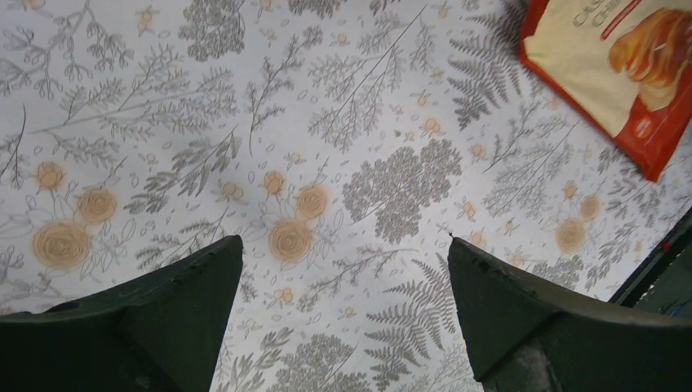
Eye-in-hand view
the snack bag located at (606, 48) separation from fingertips = 0.408 meters
